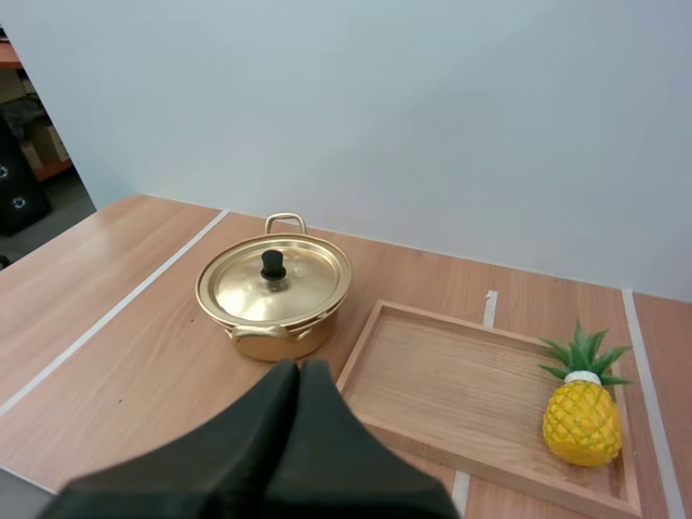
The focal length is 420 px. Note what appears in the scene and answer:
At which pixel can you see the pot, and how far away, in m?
(274, 287), 0.449 m

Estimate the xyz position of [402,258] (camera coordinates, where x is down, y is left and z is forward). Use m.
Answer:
(-0.005, -0.077, 0.610)

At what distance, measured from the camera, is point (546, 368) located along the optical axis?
15.79 inches

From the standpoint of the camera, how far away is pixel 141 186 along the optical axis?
0.772m

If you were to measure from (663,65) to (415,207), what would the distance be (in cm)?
30.3

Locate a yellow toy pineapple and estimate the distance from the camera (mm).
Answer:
(583, 418), 334 mm

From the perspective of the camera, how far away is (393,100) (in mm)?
511

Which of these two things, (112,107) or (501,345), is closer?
(501,345)

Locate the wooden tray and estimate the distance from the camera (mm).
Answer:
(454, 373), 440 mm

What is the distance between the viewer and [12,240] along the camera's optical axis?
74.58 inches

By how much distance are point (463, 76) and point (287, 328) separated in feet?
1.096

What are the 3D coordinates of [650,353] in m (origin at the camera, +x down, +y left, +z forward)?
(0.101, -0.336, 0.465)

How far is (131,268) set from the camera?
60.7cm

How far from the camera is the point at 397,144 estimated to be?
0.543 metres

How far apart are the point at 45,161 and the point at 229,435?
106.40 inches

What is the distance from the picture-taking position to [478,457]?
354 millimetres

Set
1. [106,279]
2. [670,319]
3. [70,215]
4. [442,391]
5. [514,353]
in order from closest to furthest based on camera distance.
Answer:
[442,391] < [514,353] < [670,319] < [106,279] < [70,215]

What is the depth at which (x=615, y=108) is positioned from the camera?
17.03 inches

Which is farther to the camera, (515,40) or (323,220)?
(323,220)

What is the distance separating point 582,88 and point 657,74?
0.064 meters
